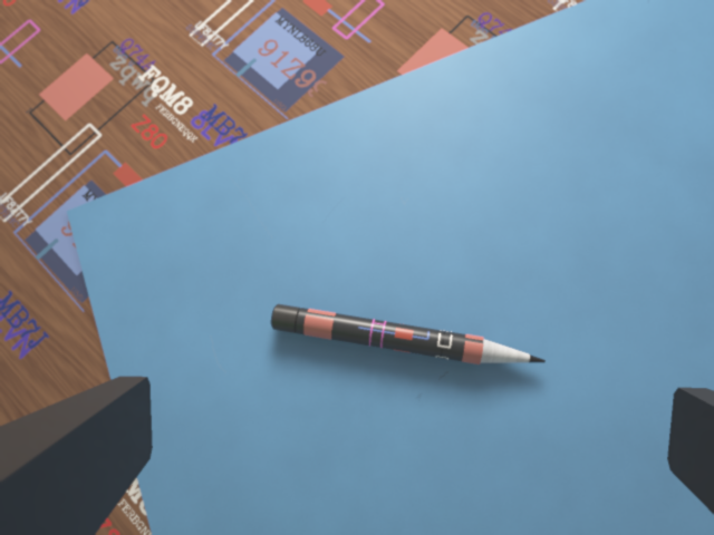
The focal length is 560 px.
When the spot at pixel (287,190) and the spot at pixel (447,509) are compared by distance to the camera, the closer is the spot at pixel (447,509).
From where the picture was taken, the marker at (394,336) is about 0.266 m away.
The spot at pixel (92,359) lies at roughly 0.292 m from the camera.
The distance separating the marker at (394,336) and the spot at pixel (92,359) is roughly 0.160 m.
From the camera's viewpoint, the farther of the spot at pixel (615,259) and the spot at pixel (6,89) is the spot at pixel (6,89).
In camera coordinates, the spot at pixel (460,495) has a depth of 0.257 m.
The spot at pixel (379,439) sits 0.267 m from the camera.
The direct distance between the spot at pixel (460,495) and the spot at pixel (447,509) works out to 0.009 m.
